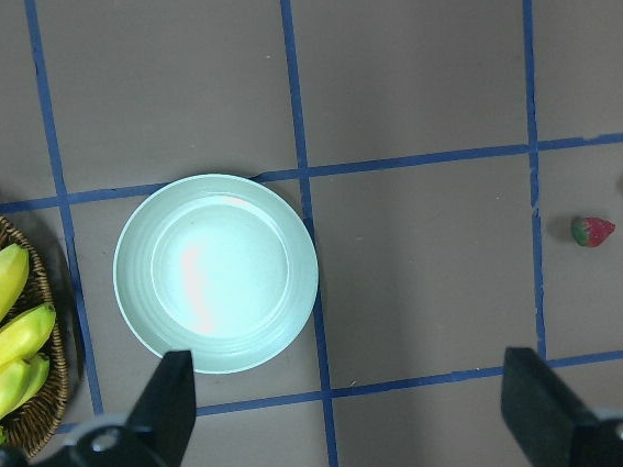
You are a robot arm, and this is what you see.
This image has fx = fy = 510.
the point at (508, 321) z-depth: 551 mm
the point at (54, 179) z distance from camera: 496 mm
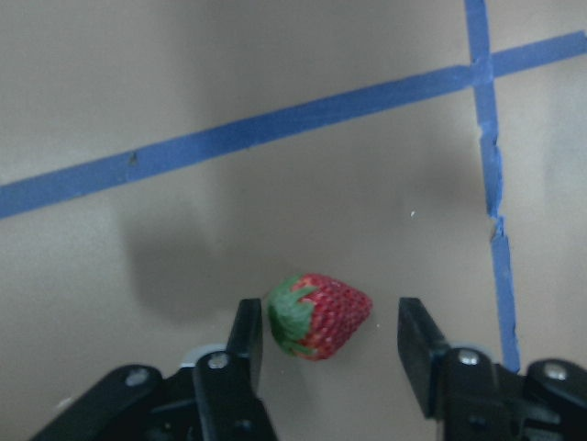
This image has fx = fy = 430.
the point at (291, 234) z-depth: 163 mm
the point at (247, 63) z distance from camera: 144 mm
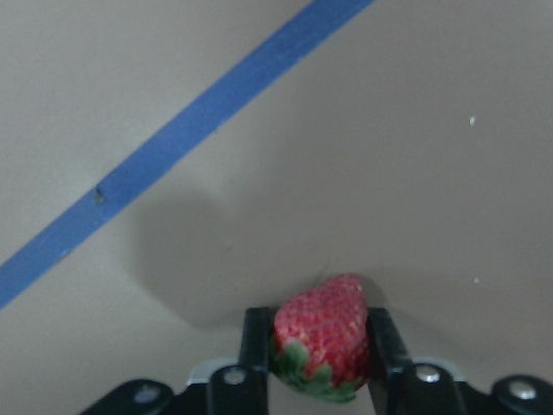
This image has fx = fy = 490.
the point at (157, 194) z-depth: 141 mm
the point at (5, 37) z distance from camera: 127 mm
